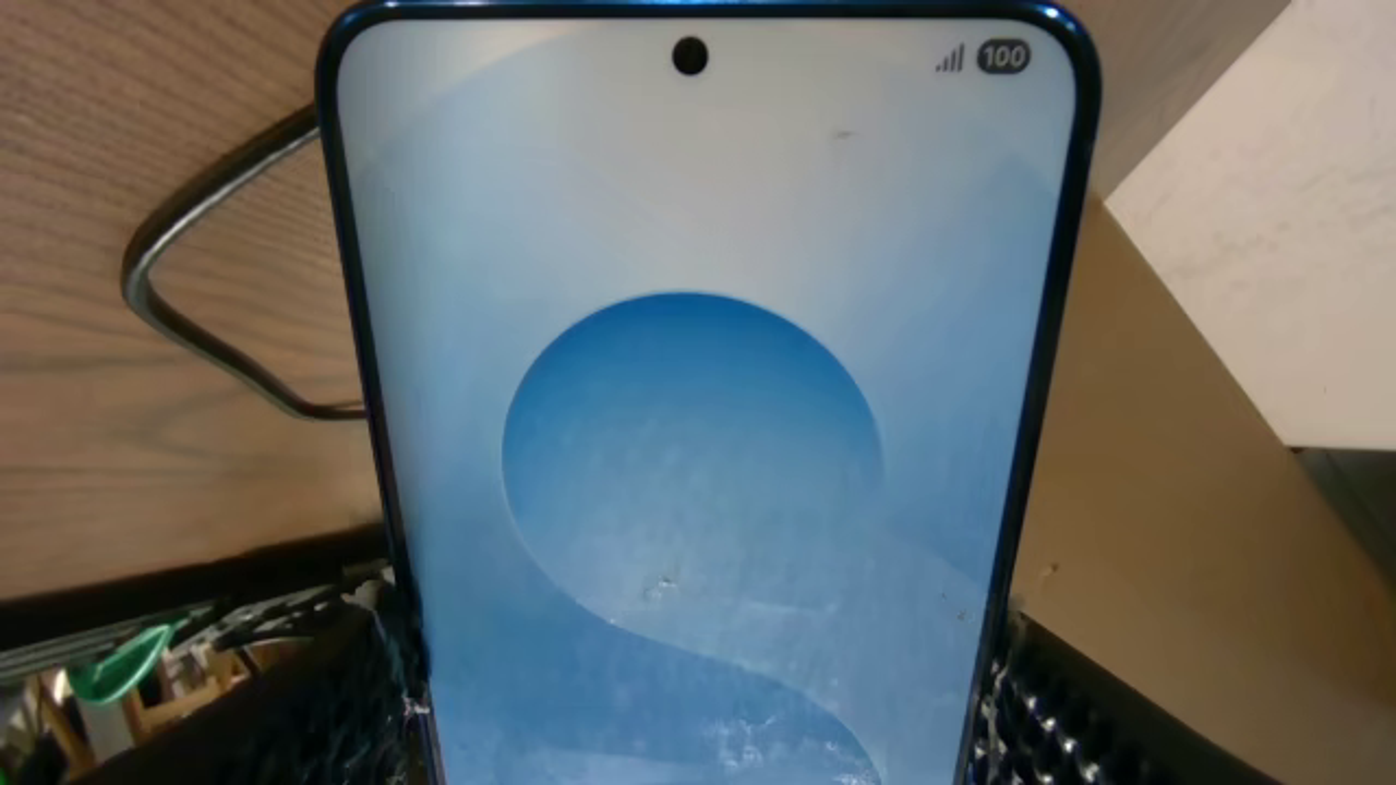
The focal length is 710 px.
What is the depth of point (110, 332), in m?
0.177
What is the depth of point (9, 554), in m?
0.261
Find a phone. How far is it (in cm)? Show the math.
Position in the image: (709, 210)
Endpoints: (365, 393), (1043, 393)
Size in the image = 1043 - 365 = 678 px
Real size: about 7.5 cm
Depth = focal length * real size / size in the image = 710 * 7.5 / 678 = 7.9 cm
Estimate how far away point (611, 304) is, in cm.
7.5
